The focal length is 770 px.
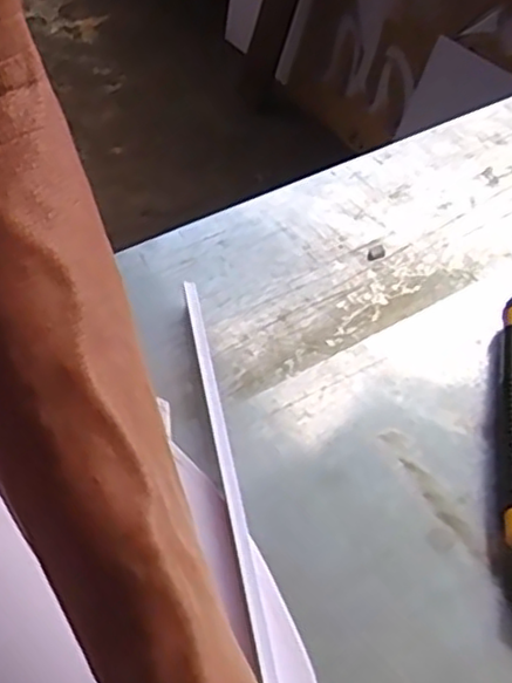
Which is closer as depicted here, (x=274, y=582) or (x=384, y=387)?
(x=274, y=582)

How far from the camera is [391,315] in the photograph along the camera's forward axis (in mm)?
414

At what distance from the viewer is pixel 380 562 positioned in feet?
1.087

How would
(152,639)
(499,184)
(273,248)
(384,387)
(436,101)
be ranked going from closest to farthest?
(152,639), (384,387), (273,248), (499,184), (436,101)

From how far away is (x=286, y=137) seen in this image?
201.6 cm

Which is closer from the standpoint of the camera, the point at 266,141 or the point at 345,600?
the point at 345,600

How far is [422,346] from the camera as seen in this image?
40.5 centimetres

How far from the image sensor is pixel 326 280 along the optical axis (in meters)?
0.430

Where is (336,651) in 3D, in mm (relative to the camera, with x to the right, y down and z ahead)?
(28, 113, 307)

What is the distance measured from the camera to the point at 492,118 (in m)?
0.542

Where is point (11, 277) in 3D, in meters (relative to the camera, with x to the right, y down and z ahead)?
(-0.076, -0.020, 0.234)

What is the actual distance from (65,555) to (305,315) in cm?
21.3

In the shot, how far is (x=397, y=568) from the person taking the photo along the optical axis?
33.1 cm

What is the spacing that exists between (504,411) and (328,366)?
0.269 ft

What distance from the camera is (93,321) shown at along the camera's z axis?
0.245 metres

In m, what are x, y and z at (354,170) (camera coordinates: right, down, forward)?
(0.063, -0.112, 0.499)

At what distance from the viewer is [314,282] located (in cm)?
42.8

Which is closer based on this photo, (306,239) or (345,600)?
(345,600)

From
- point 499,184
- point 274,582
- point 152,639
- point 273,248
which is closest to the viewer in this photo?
point 152,639

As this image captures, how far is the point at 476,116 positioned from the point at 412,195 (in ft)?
0.361

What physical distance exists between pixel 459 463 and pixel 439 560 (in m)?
0.045

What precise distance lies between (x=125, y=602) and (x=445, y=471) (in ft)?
0.592

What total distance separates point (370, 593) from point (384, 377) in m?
0.107
